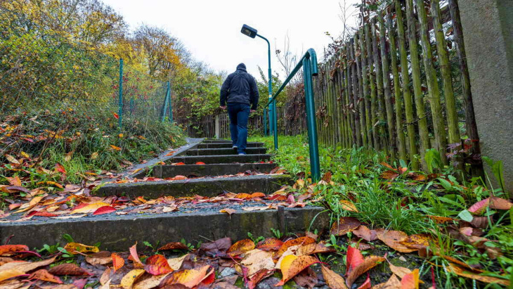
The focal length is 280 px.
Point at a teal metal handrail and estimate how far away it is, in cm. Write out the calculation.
Location: (310, 107)
Endpoints: (301, 57), (314, 181)
Span in pixels = √((314 − 301)² + (181 − 57)²) = 125 px
Actual span ≈ 111.0 cm
Depth = focal length × actual span ÷ span in pixels = 280 × 111.0 ÷ 125 = 248.6 cm
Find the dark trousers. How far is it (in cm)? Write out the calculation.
Location: (239, 124)
Endpoints: (237, 103), (240, 152)
Span in pixels = √((240 − 237)² + (152 − 103)²) = 49 px
Actual span ≈ 81.9 cm
Depth = focal length × actual span ÷ span in pixels = 280 × 81.9 ÷ 49 = 468.0 cm
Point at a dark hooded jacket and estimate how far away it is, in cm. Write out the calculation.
Location: (239, 88)
Endpoints: (232, 73), (252, 109)
Span in pixels = √((252 − 232)² + (109 − 73)²) = 41 px
Actual span ≈ 69.3 cm
Depth = focal length × actual span ÷ span in pixels = 280 × 69.3 ÷ 41 = 473.3 cm
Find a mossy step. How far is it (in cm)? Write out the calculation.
Location: (208, 170)
Endpoints: (153, 171), (275, 166)
Span in pixels = √((275 − 153)² + (171 − 166)²) = 122 px
Actual span ≈ 145.3 cm
Depth = focal length × actual span ÷ span in pixels = 280 × 145.3 ÷ 122 = 333.5 cm
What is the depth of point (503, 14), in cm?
182.3
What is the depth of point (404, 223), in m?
1.76
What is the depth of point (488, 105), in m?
1.90
